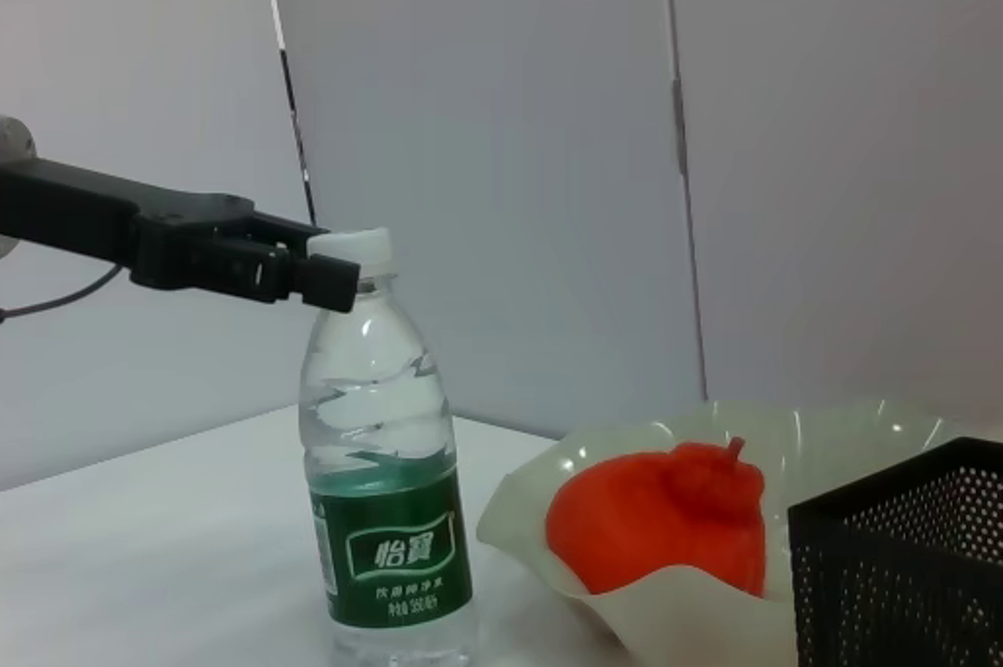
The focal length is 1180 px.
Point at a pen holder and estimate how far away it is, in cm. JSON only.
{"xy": [896, 552], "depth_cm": 26.9}
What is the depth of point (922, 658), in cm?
27.3
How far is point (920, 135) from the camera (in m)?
0.495
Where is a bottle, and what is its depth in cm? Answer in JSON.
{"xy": [375, 420], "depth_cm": 43.2}
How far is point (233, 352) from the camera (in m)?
0.937
